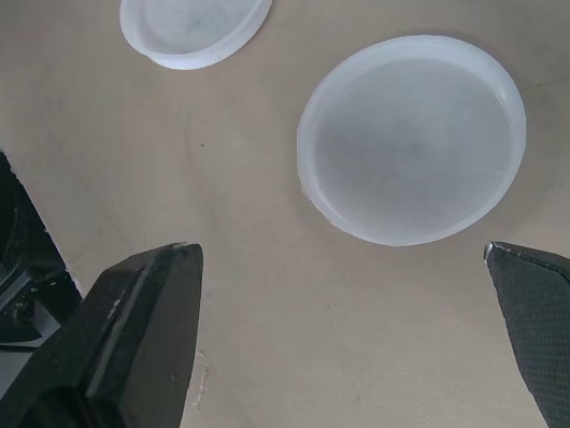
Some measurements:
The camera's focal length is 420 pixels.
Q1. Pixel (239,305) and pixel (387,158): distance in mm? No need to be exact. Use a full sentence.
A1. The direct distance between pixel (239,305) and pixel (387,158) works out to 67 mm.

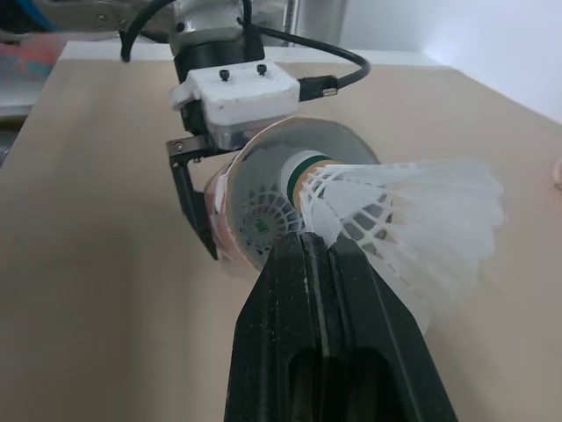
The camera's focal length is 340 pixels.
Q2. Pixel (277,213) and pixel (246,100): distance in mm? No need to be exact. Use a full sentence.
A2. The direct distance between pixel (277,213) and pixel (246,100) works out to 54 mm.

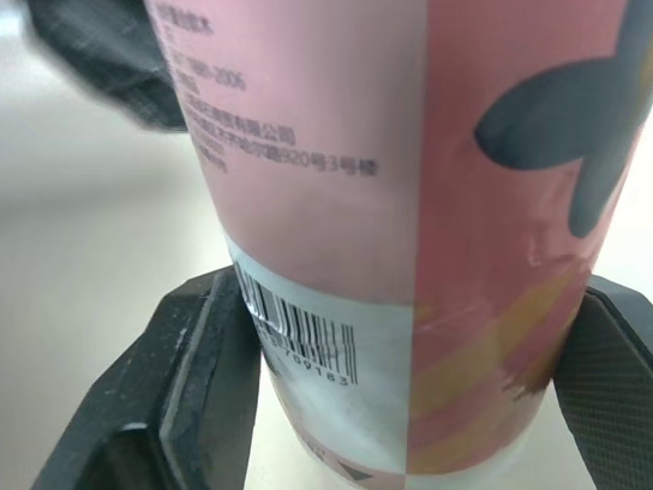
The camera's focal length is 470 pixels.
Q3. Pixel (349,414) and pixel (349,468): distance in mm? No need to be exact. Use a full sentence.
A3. The direct distance between pixel (349,414) and pixel (349,468) works out to 17 mm.

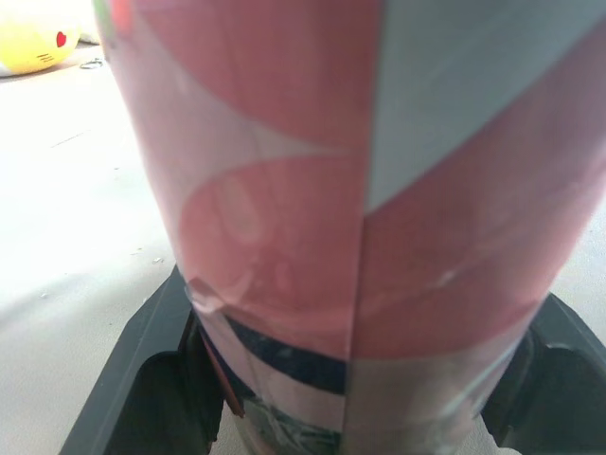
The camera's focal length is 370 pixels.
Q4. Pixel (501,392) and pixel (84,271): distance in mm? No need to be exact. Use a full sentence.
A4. The direct distance between pixel (501,392) and pixel (84,271) works out to 119 mm.

